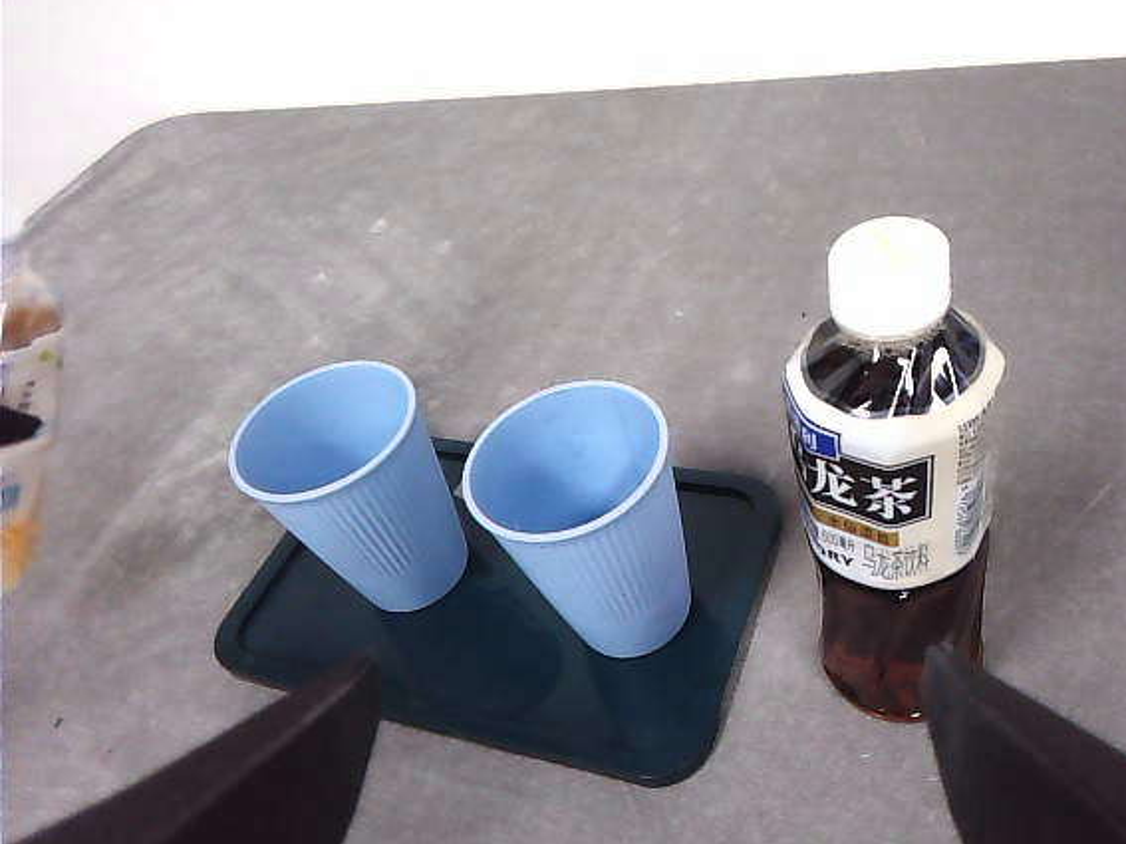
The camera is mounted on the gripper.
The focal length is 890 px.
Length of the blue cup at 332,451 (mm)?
118

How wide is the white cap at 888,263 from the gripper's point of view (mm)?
30

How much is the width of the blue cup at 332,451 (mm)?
74

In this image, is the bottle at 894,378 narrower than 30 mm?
No.

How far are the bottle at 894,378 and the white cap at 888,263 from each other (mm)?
30

